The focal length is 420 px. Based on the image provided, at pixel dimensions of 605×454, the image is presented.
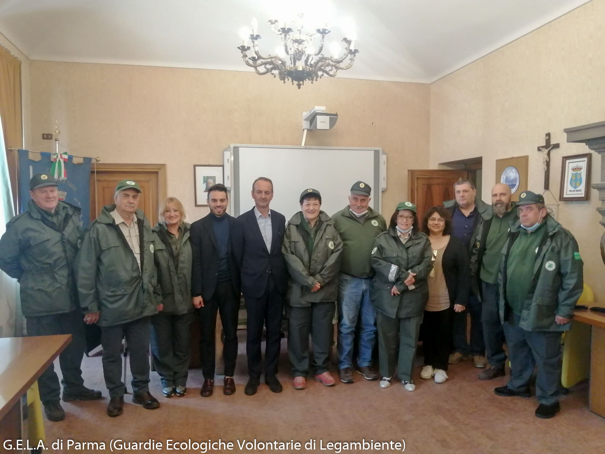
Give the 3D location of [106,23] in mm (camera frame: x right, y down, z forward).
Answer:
(-2046, -2126, 4434)

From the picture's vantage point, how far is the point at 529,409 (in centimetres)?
267

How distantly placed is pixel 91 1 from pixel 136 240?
3.02 m

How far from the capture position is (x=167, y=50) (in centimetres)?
470

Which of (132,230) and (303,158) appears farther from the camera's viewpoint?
(303,158)

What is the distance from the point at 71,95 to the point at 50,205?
2657mm

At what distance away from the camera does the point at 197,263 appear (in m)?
2.77

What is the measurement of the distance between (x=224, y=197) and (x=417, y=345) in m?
2.03

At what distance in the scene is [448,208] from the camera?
134 inches

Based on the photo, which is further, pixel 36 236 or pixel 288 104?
pixel 288 104

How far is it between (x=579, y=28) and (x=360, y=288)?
270cm

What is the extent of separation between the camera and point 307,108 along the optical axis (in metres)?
5.12

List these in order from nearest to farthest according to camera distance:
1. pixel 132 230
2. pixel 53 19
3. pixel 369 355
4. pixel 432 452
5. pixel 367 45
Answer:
1. pixel 432 452
2. pixel 132 230
3. pixel 369 355
4. pixel 53 19
5. pixel 367 45

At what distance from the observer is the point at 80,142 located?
464cm

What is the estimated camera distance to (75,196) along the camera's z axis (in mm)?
4316

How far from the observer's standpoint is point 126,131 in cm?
473

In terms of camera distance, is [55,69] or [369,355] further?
[55,69]

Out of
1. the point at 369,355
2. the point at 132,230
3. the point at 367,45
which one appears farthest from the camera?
the point at 367,45

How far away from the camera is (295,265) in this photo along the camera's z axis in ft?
9.34

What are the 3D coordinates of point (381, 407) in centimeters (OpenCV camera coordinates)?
(51, 115, 271)

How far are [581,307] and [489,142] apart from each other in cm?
217

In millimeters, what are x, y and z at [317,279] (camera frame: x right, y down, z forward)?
(101, 357, 2869)

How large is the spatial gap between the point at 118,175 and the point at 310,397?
334 centimetres
